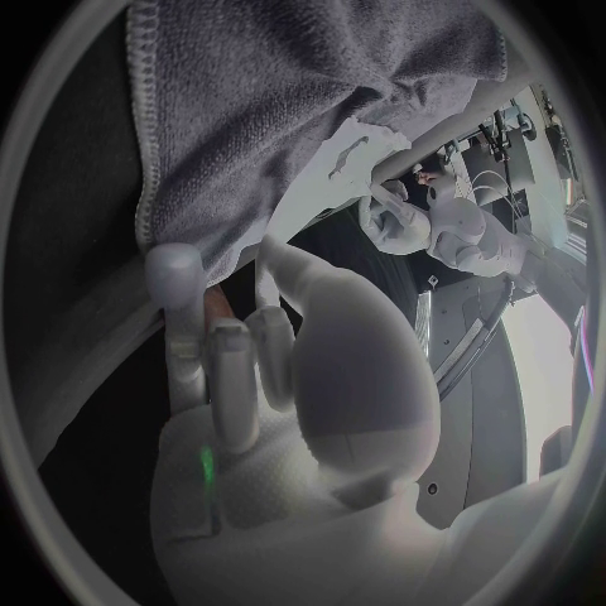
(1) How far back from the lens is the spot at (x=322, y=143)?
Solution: Approximately 9.2 centimeters.
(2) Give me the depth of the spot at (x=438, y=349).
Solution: Approximately 147.3 centimeters.
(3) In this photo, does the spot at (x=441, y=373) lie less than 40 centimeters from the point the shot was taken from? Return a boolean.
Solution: False
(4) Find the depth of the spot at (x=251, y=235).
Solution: Approximately 16.2 centimeters.
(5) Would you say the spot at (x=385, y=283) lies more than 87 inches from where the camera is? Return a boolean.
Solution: False
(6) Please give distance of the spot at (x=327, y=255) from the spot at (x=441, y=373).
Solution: Approximately 79.4 centimeters.
